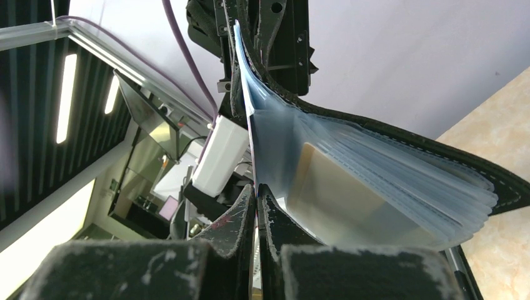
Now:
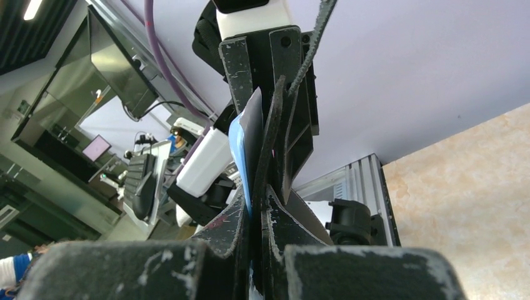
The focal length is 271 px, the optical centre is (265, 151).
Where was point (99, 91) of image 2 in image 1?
[164, 157]
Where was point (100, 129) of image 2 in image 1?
[170, 191]
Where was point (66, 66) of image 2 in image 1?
[140, 143]
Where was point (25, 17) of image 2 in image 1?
[106, 112]
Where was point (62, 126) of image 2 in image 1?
[145, 196]
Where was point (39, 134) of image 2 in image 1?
[128, 206]
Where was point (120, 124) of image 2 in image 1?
hidden
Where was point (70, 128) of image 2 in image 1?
[151, 196]
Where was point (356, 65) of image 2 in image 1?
[358, 54]
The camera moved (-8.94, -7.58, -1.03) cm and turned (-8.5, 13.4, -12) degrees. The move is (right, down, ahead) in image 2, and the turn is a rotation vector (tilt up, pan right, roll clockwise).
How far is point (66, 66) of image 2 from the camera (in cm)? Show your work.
In image 1: (140, 143)
Lens distortion: small
With the camera's turn undone = (140, 143) rotated by (8.5, -13.4, 12) degrees = (58, 60)
Disparity in x = 58 - 66 = -8 px, too small to triangulate
Depth by eye ~ 384.3 cm
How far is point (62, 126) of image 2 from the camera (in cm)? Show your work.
In image 1: (145, 196)
Lens distortion: small
With the camera's turn undone = (145, 196) rotated by (8.5, -13.4, 12) degrees = (57, 122)
Disparity in x = 57 - 62 = -5 px, too small to triangulate
Depth by eye ~ 420.4 cm
